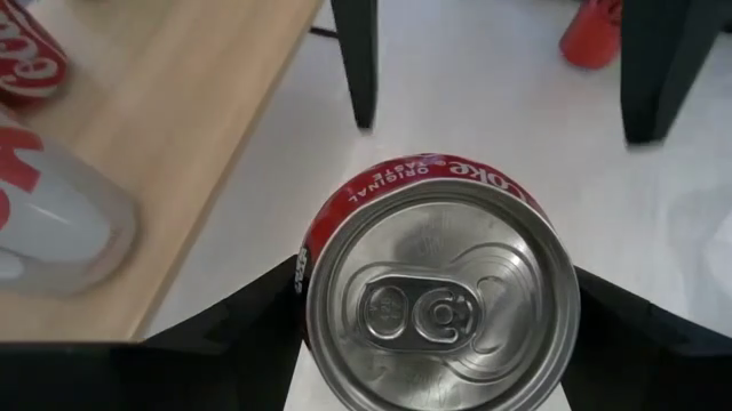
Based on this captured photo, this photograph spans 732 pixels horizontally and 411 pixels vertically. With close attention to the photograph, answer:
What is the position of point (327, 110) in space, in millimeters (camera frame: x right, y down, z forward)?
(-47, -112, 416)

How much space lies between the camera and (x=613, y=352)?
0.065 meters

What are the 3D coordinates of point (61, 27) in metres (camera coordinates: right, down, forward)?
(-0.214, -0.126, 0.254)

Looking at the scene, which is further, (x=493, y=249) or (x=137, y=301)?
(x=137, y=301)

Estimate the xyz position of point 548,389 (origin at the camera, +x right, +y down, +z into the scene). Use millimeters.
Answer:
(36, 36, 73)

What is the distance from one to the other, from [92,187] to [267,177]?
0.721 feet

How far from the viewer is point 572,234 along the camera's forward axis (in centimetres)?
36.6

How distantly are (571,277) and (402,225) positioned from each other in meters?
0.035

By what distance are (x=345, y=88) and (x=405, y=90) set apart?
6.9 cm

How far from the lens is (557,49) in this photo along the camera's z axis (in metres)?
0.462

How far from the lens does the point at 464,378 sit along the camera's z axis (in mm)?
75

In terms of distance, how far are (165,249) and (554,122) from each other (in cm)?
40.7

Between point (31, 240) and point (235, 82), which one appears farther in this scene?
point (235, 82)

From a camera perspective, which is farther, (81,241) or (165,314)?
(165,314)

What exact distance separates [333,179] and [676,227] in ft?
1.156

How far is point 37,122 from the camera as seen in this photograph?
225 millimetres

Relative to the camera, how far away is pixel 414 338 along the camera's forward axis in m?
0.074

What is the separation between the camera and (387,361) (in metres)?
0.075

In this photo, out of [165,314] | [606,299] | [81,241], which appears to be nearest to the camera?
[606,299]

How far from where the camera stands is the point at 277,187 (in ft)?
1.239

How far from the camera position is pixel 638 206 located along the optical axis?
0.381 m

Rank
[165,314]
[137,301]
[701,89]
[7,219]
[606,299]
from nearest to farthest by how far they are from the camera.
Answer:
[606,299] → [7,219] → [137,301] → [165,314] → [701,89]

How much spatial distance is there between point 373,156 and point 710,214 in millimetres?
355
